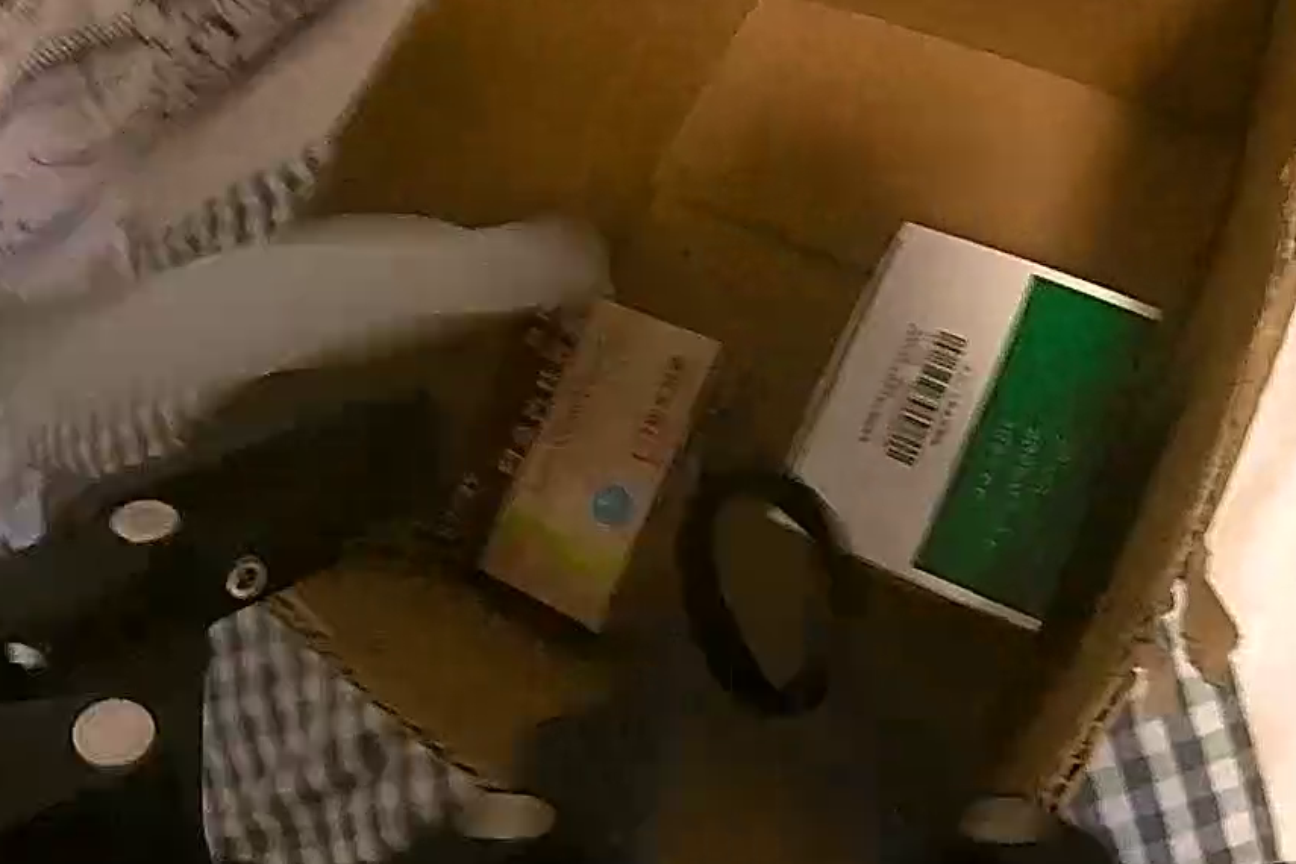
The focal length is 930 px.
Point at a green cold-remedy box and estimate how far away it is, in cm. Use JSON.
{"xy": [969, 411], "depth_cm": 21.2}
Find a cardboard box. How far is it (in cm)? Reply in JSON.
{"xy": [784, 0], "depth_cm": 33.9}
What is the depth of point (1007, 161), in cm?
30.1
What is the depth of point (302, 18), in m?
0.410
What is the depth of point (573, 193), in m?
0.298
